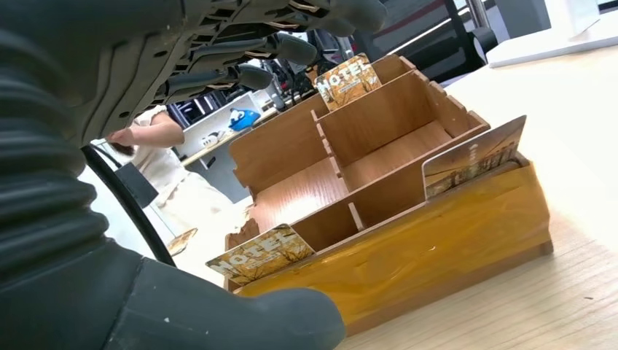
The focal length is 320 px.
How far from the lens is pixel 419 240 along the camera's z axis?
0.210 m

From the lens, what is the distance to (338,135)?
12.84 inches

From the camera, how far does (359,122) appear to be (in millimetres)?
323

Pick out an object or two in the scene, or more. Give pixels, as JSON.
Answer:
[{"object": "box", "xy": [407, 226]}]

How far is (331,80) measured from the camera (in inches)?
13.18

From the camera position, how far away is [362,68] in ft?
1.083

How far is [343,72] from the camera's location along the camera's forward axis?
33.5cm
